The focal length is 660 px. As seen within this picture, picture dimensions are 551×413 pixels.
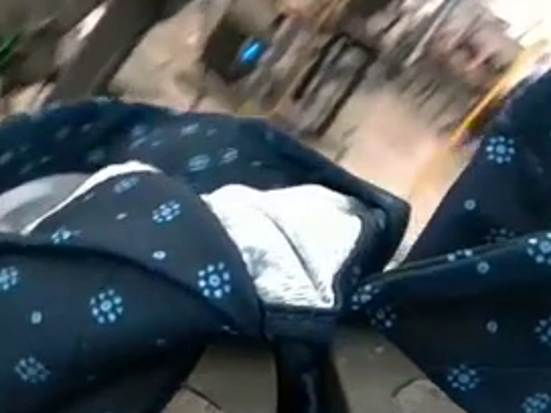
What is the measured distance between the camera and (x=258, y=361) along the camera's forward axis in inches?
3.23

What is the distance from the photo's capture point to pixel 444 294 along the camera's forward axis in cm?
10.3

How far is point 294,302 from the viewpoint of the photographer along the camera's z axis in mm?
98

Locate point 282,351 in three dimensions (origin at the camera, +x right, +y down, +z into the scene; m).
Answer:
(0.001, 0.019, 0.088)

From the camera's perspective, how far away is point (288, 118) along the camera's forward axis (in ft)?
16.55

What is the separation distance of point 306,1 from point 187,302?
16.318 feet

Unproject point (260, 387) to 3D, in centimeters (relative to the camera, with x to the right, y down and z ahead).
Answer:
(-0.2, 2.1, 7.4)

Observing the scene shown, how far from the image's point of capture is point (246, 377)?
7.6 centimetres

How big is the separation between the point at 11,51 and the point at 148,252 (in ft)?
1.25

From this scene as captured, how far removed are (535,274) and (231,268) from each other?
0.147ft

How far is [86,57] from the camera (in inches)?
24.74

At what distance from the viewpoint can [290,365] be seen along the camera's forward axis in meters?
0.09

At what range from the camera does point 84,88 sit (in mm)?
637

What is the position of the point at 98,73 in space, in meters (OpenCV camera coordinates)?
(-0.177, -0.131, 0.634)

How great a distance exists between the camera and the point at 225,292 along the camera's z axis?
0.09m
